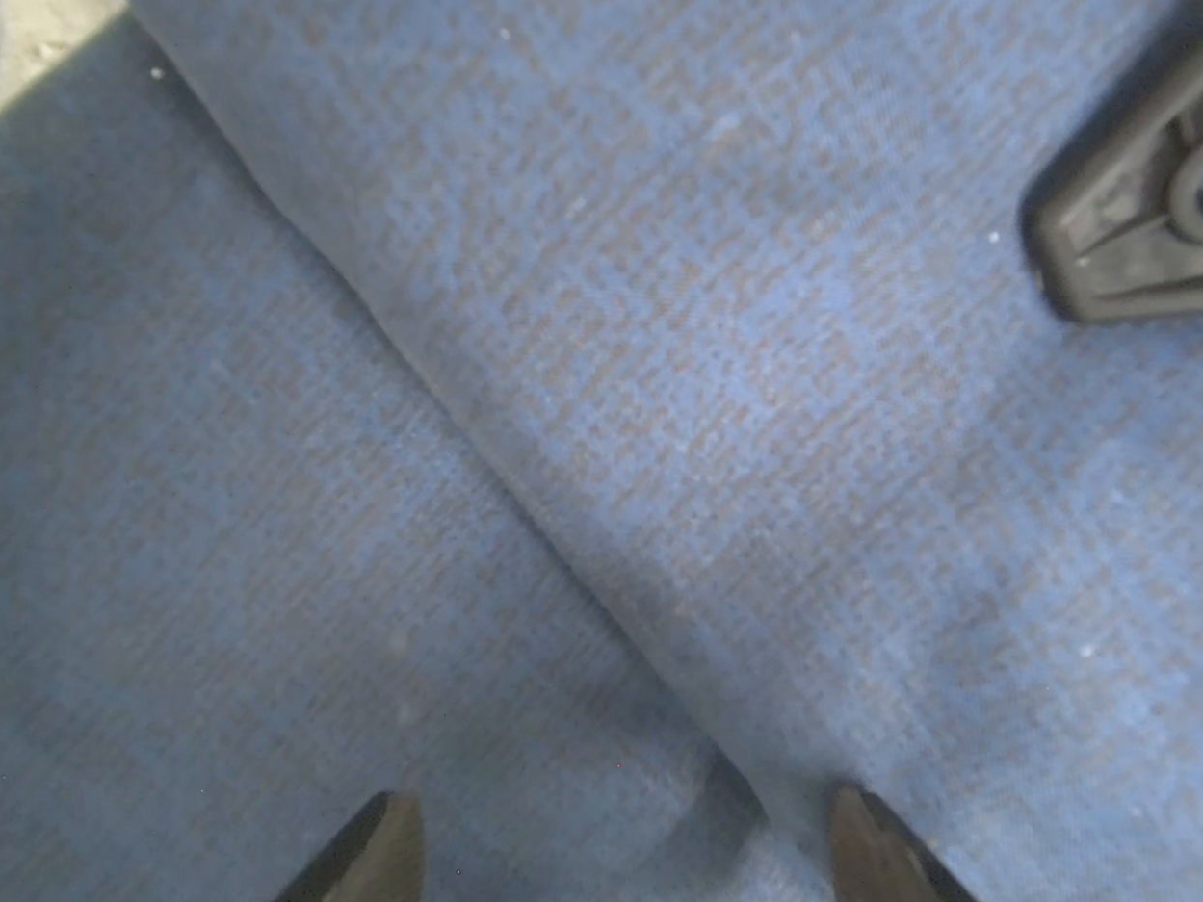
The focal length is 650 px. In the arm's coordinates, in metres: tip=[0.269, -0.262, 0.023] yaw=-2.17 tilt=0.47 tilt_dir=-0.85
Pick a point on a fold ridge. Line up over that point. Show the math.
Fold ridge: pixel (533, 483)
Going straight down, the gripper lands at: (630, 766)
Offset right in the picture: about -0.015 m
Offset up in the picture: about 0.044 m
Picture right, in the arm's axes = (cos(yaw), sin(yaw)) = (cos(-2.17), sin(-2.17)) = (-0.564, -0.826)
Picture up, in the arm's axes = (-sin(yaw), cos(yaw)) = (0.826, -0.564)
Move = offset right * picture right + offset up * picture up = -0.015 * (-0.564, -0.826) + 0.044 * (0.826, -0.564) = (0.045, -0.012) m
Target = tip + move = (0.269, -0.262) + (0.045, -0.012) = (0.314, -0.274) m
Length of the move = sqrt(0.045^2 + (-0.012)^2) = 0.047 m
Lined up before moving (within 0.02 m)? 0.047 >= 0.02, so no
